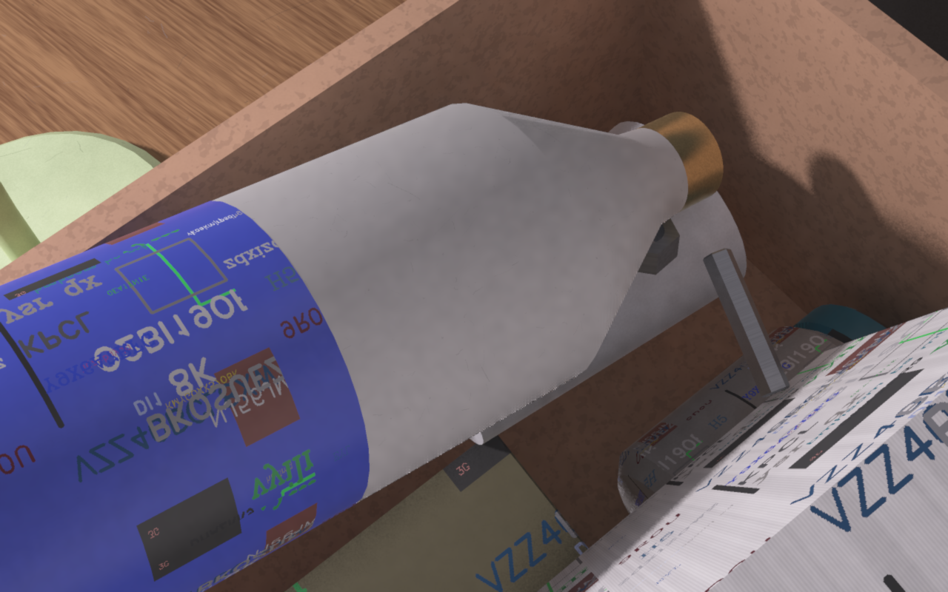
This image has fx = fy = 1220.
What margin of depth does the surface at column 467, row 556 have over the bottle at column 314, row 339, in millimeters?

139

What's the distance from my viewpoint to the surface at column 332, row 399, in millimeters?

283

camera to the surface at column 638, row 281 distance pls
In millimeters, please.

410

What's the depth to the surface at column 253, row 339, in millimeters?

275

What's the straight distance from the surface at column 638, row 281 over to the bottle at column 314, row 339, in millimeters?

159

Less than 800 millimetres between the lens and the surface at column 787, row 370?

Yes.

